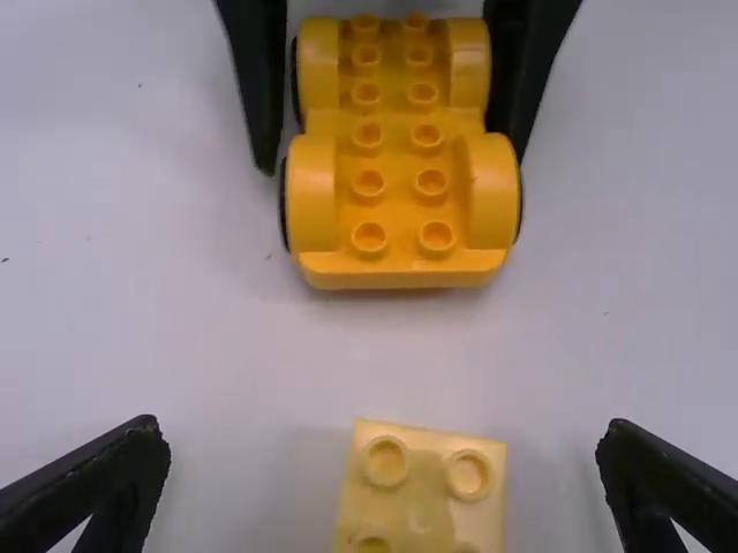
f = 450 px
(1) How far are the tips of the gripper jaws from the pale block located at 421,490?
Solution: 1.2 centimeters away.
